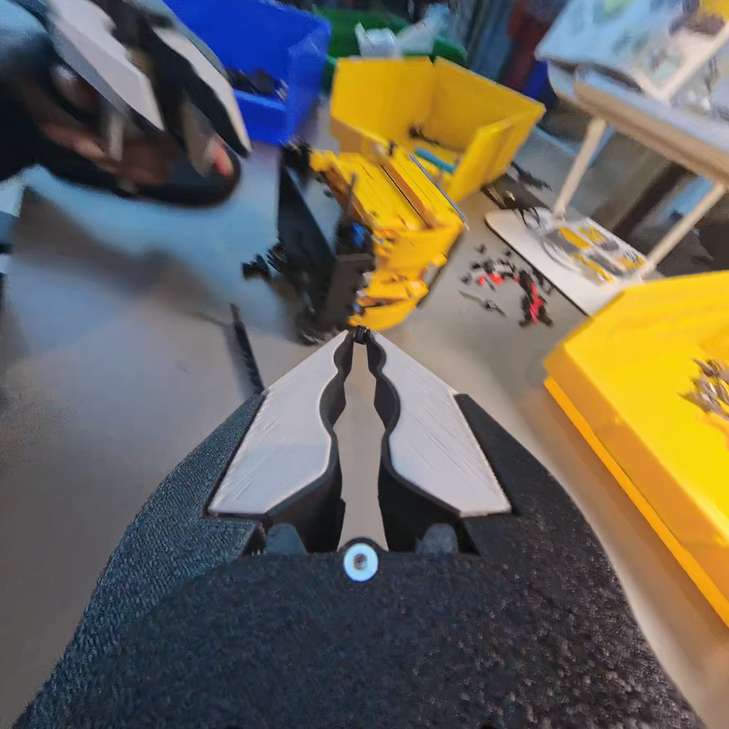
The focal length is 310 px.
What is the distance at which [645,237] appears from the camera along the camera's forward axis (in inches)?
91.58

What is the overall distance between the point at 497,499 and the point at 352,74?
21.58 inches

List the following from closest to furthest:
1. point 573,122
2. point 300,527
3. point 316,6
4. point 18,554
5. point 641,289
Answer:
1. point 300,527
2. point 18,554
3. point 641,289
4. point 316,6
5. point 573,122

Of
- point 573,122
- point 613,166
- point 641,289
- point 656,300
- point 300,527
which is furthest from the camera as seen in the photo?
point 573,122

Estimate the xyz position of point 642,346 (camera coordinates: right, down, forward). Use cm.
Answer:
(27.4, -1.7, 30.1)

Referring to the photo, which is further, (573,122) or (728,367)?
(573,122)

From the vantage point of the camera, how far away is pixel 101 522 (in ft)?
0.52

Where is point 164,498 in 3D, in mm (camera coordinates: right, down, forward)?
(-43, 29, 65)

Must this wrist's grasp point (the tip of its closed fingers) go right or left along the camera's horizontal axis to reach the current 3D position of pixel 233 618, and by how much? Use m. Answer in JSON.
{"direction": "left", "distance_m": 0.019}

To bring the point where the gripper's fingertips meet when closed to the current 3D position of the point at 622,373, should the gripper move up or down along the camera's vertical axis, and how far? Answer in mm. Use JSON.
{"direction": "down", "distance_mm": 23}

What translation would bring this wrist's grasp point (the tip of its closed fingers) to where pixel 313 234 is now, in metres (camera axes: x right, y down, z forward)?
(-0.032, -0.067, 0.040)

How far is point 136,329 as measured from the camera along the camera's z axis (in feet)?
0.74

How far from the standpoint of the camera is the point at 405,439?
8.0 cm

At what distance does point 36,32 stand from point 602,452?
18.49 inches

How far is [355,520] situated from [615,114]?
1.505 ft

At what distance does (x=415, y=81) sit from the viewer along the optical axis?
1.712 feet

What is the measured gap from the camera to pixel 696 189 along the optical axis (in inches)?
104.70

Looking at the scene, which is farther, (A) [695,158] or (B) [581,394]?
(A) [695,158]

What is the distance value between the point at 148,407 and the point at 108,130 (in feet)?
0.52

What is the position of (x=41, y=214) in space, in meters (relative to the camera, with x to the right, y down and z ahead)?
(-0.287, -0.133, 0.272)

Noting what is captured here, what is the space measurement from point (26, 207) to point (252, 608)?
1.328 ft

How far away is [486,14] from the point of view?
398.3cm

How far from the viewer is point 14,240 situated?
0.25 metres

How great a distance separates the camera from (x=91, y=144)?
0.20 meters

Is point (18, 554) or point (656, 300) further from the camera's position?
point (656, 300)

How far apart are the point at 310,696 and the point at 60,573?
180 millimetres

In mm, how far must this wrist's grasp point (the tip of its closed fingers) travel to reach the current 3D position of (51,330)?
225
